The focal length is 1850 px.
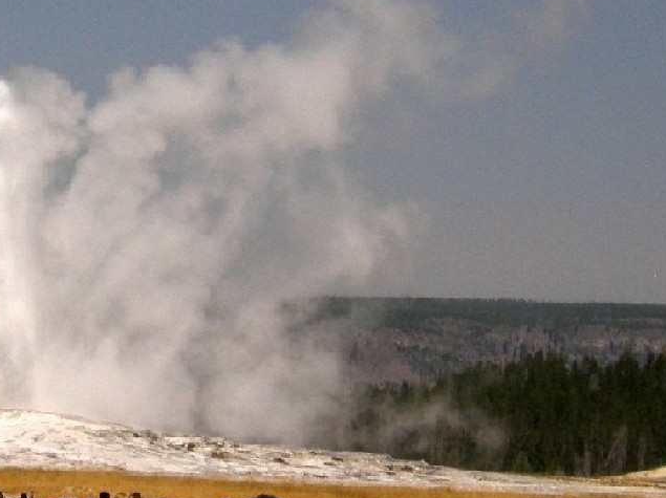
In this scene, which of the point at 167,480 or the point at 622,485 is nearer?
the point at 167,480

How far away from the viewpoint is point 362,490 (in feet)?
199

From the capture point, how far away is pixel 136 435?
73090mm

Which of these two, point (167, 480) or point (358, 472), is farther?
point (358, 472)

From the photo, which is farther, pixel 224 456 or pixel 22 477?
pixel 224 456

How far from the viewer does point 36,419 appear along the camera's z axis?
235ft

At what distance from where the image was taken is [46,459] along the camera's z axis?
2519 inches

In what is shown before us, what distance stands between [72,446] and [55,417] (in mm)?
5078

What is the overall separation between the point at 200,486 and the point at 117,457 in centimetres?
1208

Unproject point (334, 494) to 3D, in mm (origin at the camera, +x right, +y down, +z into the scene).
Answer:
(32, 7572, 57171)

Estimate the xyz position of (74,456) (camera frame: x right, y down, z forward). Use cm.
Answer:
(-905, 729, 6525)

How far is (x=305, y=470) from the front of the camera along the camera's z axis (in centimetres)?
7285

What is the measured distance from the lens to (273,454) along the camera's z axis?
254 feet

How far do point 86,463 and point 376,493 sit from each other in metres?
10.6

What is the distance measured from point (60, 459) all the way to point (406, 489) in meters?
11.9

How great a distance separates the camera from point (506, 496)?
6286cm

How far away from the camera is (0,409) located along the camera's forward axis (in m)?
75.3

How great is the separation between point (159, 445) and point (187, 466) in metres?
5.25

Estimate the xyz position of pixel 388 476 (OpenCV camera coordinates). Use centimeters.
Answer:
(222, 907, 7383)

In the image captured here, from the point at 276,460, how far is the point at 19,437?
37.4 ft

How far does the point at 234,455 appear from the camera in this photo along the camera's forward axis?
73739mm
